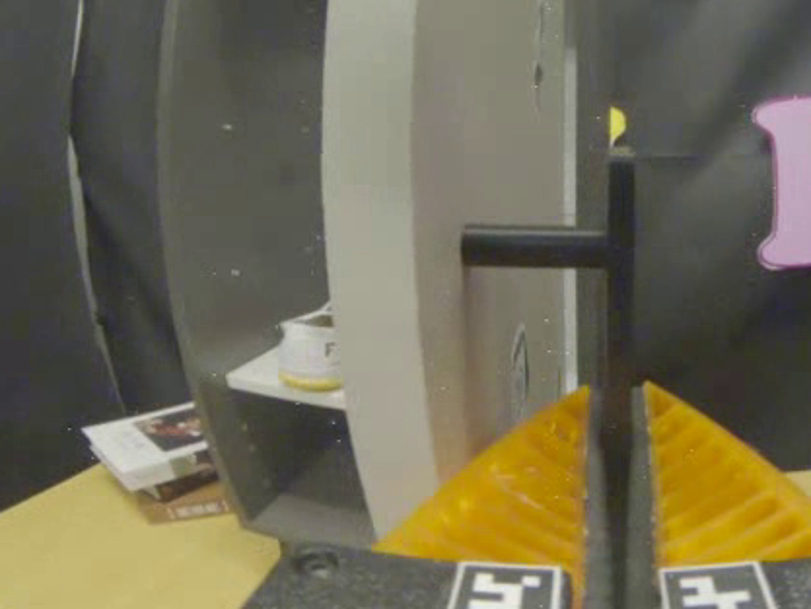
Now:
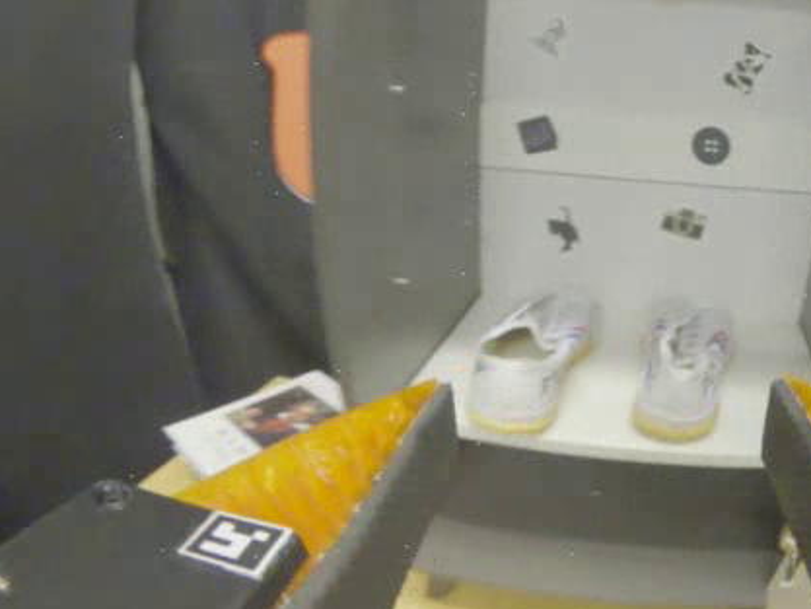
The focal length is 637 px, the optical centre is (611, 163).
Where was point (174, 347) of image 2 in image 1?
[105, 384]
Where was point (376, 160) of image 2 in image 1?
[209, 176]
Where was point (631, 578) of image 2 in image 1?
hidden
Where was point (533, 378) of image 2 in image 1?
[314, 338]
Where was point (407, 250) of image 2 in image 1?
[240, 251]
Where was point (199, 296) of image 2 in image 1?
[126, 344]
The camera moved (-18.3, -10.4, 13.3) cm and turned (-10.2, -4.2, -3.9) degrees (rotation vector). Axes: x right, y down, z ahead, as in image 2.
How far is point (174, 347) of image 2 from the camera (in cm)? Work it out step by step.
In image 1: (105, 384)
Lens distortion: too large to triangulate
Depth ≈ 95.4 cm
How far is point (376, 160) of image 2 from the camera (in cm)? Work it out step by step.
In image 1: (209, 176)
Lens distortion: too large to triangulate
Depth ≈ 41.1 cm
